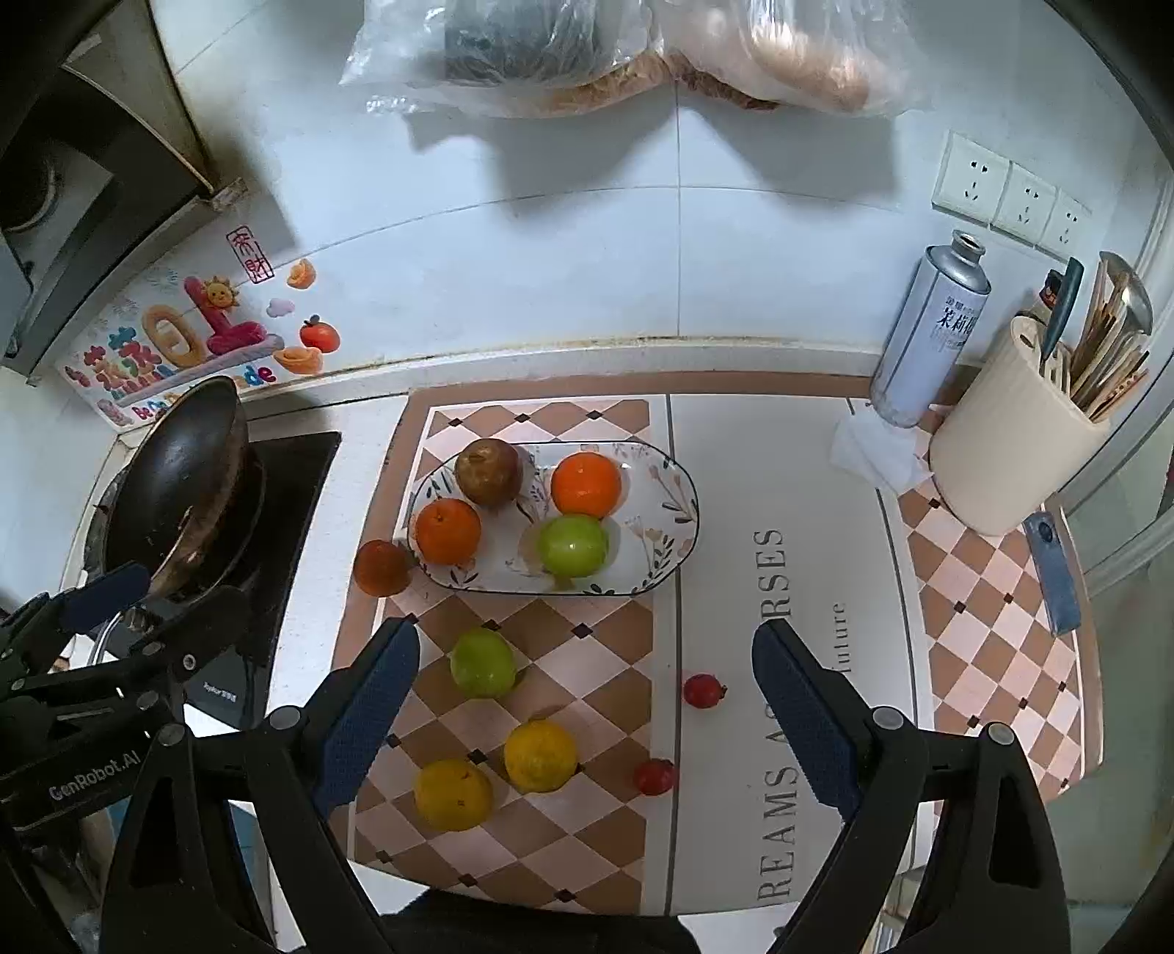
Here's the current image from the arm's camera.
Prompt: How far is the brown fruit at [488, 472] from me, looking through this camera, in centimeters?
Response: 40.6 centimeters

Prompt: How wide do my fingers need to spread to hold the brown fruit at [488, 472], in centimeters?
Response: 6.5 centimeters

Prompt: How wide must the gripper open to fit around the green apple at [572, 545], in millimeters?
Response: 59 millimeters

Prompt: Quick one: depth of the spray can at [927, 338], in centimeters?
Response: 34.3 centimeters

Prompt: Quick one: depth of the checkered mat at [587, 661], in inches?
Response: 14.6 inches

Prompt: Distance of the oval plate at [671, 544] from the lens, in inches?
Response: 15.8 inches

